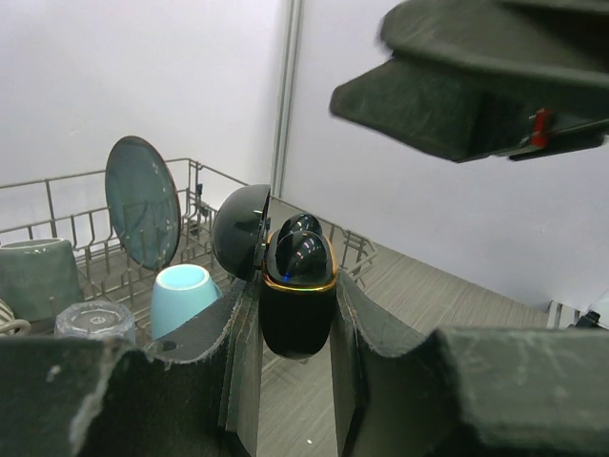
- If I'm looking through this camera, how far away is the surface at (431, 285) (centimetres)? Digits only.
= 73.6
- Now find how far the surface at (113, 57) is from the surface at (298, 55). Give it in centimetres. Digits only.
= 45.4
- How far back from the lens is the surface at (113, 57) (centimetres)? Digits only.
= 62.3
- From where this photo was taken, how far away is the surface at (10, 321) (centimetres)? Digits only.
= 37.4
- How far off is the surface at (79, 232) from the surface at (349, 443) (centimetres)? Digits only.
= 69.9
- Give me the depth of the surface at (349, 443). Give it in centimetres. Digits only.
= 8.0
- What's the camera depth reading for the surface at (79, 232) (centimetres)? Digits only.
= 64.9
